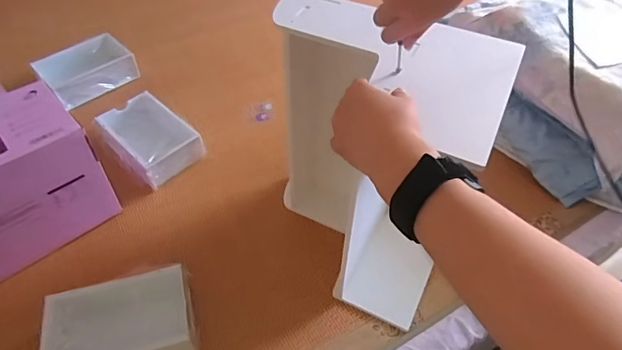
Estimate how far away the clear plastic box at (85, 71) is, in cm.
97.5
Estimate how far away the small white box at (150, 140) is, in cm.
83.7
